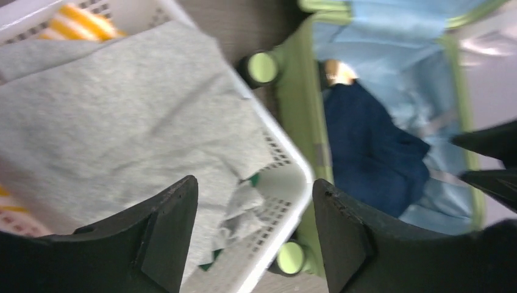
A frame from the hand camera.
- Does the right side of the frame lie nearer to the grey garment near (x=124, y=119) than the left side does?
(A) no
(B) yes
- (A)
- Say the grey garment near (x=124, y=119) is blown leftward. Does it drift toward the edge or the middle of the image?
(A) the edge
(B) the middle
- (A)
